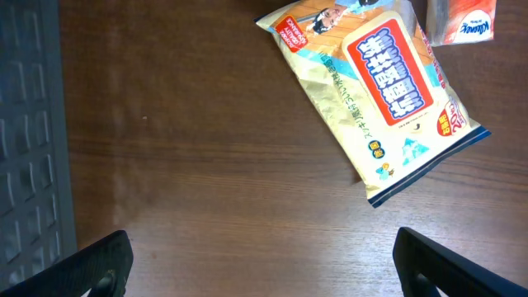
1. What is the projected distance from the fingertips to the yellow packet located at 352,42 along the approach direction? (Unit: centimetres)
17.8
2. Which way, and how far, should the hand shift sideways to be centered on the yellow packet located at 352,42? (Unit: centimetres) Use signs: + is right.
7.7
